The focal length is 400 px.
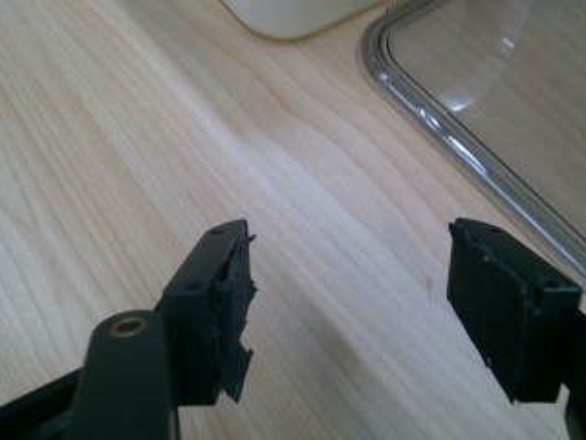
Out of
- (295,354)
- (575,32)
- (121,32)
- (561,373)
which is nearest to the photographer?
(561,373)

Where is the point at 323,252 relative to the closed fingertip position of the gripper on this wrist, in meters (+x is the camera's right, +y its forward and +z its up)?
(-0.004, 0.042, -0.006)

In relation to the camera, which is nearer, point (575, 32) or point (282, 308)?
point (282, 308)

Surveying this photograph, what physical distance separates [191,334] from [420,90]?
162 millimetres

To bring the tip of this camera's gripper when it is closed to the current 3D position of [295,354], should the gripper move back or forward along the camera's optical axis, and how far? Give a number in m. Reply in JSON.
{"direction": "forward", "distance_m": 0.026}

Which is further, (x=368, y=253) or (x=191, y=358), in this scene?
(x=368, y=253)

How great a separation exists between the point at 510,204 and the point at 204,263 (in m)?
0.146

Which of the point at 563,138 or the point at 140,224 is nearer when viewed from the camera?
the point at 140,224

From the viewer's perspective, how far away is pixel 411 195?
16.8 cm

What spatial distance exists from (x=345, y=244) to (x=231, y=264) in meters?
0.080

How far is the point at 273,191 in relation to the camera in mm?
161

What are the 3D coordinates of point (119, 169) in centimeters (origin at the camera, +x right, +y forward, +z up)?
(-6.6, 15.7, 1.9)

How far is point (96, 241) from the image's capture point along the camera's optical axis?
0.145m

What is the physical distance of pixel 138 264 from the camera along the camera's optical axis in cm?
14.3

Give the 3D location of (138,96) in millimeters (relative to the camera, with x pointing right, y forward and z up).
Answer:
(-65, 172, 52)

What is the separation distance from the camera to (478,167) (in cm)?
17.6

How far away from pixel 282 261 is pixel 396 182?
0.200 feet

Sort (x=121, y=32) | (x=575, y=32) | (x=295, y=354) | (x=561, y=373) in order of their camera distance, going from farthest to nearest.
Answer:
(x=575, y=32), (x=121, y=32), (x=295, y=354), (x=561, y=373)

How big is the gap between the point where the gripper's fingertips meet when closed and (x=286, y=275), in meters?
0.043

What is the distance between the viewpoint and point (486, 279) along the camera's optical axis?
0.079 meters

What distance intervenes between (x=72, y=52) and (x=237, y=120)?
7.8 cm

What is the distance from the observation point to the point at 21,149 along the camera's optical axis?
0.512 feet

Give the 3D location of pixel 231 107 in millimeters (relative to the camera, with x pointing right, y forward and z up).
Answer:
(-26, 175, 49)

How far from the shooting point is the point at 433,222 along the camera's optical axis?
0.164 meters

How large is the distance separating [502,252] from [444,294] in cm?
8.0

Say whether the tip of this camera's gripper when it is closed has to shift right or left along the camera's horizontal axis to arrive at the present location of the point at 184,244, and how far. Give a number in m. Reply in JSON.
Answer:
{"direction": "left", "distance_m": 0.055}

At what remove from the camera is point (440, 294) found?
152 mm
